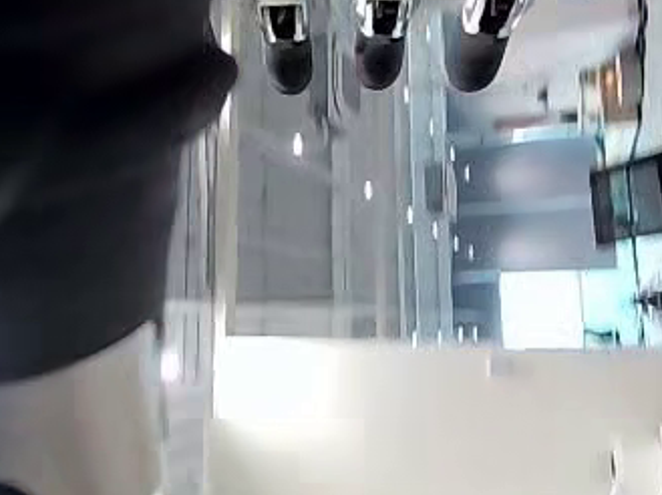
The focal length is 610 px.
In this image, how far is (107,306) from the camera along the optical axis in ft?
0.20

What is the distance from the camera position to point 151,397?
0.07 metres

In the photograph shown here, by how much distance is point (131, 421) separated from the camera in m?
0.07

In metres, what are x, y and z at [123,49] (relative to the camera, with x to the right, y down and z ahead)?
(-0.017, -0.017, 0.049)

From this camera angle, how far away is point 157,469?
7.3 cm

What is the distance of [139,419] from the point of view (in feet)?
0.22

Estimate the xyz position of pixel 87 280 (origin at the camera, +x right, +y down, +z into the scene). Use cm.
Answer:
(-2.3, 0.3, 5.7)

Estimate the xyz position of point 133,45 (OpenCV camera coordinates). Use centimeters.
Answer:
(-1.7, -1.7, 5.0)

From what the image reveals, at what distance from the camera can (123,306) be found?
61mm

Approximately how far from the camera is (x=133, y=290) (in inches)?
2.39

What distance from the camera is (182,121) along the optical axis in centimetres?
5.5

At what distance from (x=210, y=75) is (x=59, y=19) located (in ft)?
0.05

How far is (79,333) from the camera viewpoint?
59 mm
